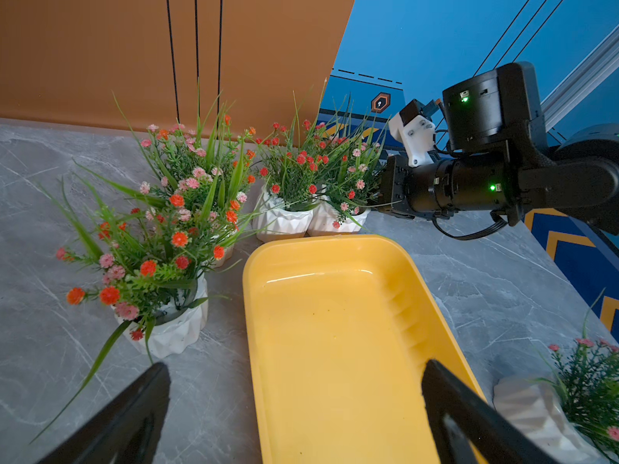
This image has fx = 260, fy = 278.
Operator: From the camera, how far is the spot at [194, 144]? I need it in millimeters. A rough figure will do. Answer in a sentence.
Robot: The camera is separated from the spot at [194, 144] by 272 mm.
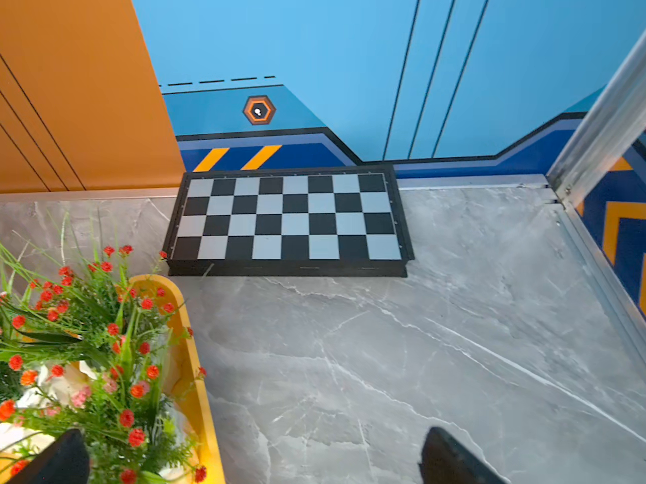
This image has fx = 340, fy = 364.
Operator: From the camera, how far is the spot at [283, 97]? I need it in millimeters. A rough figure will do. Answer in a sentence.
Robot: The camera is separated from the spot at [283, 97] by 473 mm.
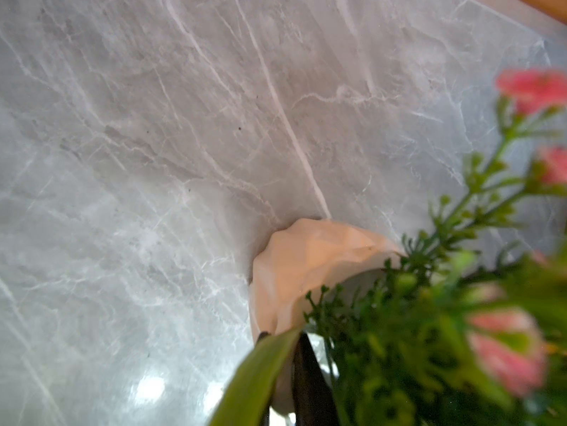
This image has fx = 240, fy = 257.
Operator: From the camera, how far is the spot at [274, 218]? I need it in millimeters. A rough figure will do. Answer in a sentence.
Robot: The camera is separated from the spot at [274, 218] by 166 mm.
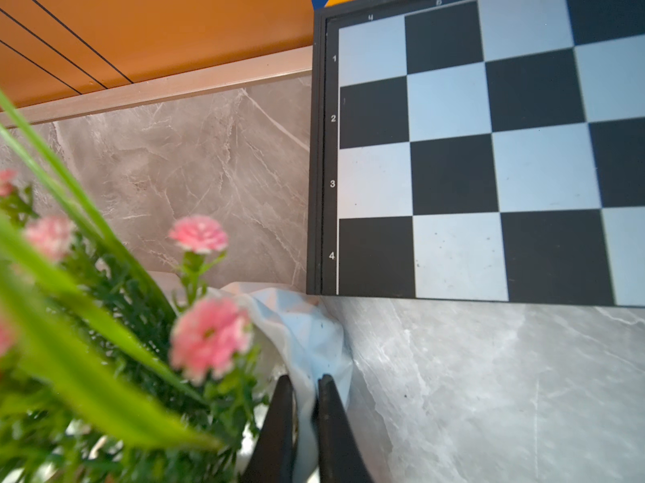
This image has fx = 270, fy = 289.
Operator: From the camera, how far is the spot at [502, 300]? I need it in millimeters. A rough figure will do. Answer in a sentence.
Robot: The camera is separated from the spot at [502, 300] by 119 mm.
